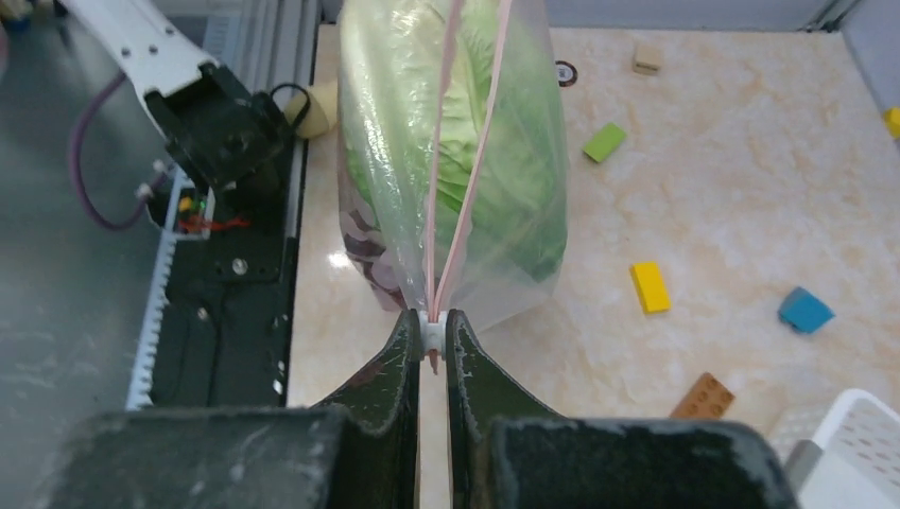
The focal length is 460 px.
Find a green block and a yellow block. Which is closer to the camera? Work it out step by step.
Green block: pixel (607, 138), depth ≈ 51.2 cm
Yellow block: pixel (645, 270), depth ≈ 45.6 cm
Depths: 45.6 < 51.2
Closer to the camera: yellow block
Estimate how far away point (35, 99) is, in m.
0.500
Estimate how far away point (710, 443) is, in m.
0.032
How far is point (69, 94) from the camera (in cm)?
50.6
